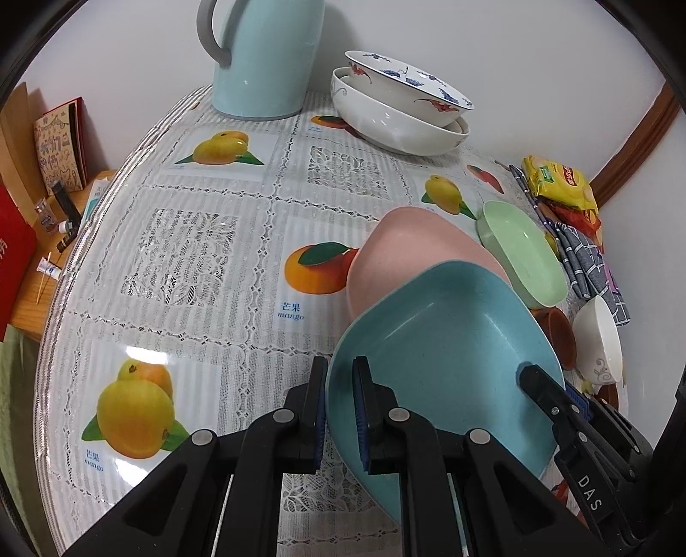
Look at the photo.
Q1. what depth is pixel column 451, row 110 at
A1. ~22.3cm

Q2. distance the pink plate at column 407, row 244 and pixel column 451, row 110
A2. ~18.7cm

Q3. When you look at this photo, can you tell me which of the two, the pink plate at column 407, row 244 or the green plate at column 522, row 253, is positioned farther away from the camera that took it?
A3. the green plate

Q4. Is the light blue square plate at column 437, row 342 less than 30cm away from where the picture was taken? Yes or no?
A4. yes

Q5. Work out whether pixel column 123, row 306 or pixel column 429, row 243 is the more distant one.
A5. pixel column 429, row 243

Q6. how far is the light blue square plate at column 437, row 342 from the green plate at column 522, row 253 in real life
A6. ~24.5cm

